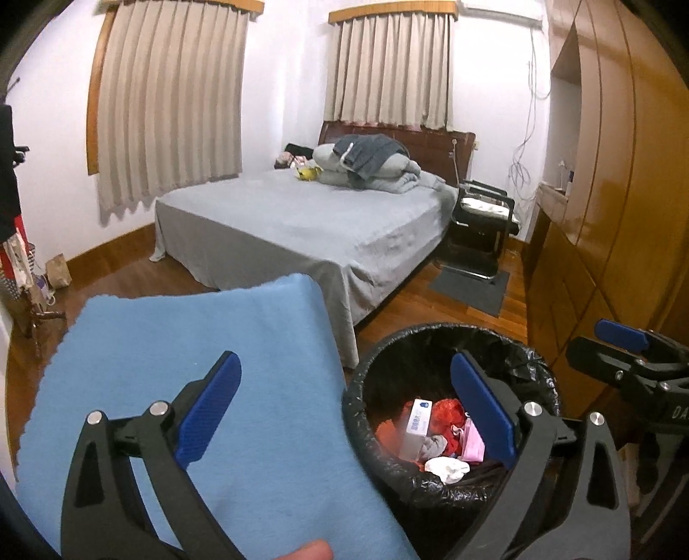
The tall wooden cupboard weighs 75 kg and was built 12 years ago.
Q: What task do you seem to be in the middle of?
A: Putting rubbish in a bin
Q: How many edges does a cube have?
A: A cube has twelve edges.
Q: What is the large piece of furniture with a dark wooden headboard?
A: It is a bed.
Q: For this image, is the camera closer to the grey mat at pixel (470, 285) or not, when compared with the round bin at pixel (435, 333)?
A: No
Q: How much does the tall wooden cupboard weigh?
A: 75 kg
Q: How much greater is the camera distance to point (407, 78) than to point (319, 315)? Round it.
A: ~5 feet
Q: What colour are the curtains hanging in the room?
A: The curtains are beige.
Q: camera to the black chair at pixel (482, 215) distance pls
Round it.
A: ~5 feet
